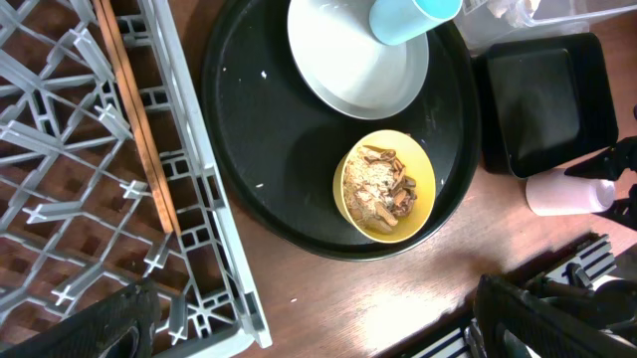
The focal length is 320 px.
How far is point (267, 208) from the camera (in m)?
0.34
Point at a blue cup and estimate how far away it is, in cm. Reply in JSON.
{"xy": [403, 19], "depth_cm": 34.2}
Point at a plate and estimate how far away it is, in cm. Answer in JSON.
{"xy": [363, 75], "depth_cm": 39.3}
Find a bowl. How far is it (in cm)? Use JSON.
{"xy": [388, 139], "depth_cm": 36.4}
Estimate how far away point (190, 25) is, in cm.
32.3
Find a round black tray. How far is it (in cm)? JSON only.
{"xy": [282, 138], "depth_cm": 35.2}
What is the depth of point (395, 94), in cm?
40.6
